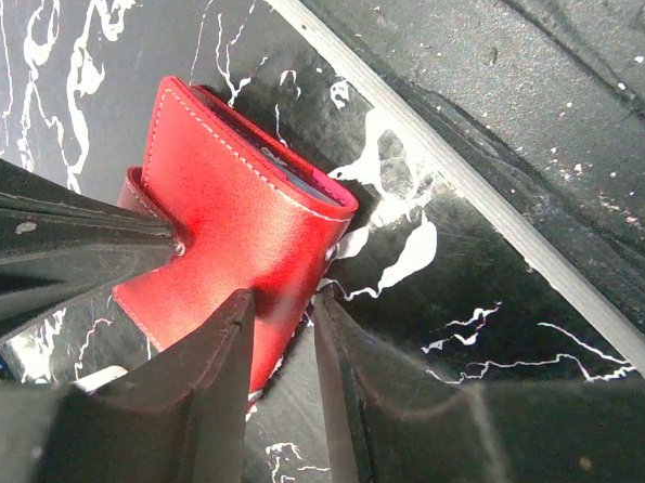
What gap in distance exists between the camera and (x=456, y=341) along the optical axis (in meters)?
0.13

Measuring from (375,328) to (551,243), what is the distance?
0.05m

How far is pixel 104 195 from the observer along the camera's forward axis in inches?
8.43

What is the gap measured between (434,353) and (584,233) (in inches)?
1.94

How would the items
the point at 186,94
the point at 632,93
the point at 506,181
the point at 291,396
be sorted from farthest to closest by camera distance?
the point at 291,396 → the point at 186,94 → the point at 506,181 → the point at 632,93

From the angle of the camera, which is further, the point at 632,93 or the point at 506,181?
the point at 506,181

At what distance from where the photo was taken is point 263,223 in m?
0.13

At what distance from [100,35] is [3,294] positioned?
11.0cm

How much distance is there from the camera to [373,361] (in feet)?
0.29

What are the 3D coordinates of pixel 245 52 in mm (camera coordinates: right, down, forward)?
(-24, -58, 141)

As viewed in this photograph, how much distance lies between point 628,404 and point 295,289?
112 mm

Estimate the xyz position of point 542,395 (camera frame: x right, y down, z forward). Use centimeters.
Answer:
(1.5, 1.1, 3.4)

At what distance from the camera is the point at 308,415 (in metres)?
0.17

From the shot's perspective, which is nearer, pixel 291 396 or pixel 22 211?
pixel 22 211

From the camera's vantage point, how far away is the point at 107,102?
0.19 metres

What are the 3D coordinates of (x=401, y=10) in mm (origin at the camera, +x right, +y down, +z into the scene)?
(20, -58, 119)

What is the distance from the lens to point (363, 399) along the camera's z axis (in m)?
0.07

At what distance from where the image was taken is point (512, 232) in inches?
4.52

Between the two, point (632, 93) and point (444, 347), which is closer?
point (632, 93)

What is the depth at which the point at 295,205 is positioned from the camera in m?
0.13

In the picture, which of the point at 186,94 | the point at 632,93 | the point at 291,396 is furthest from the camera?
the point at 291,396

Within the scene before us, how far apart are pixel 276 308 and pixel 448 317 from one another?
5.2 centimetres

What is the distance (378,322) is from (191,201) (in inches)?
2.76
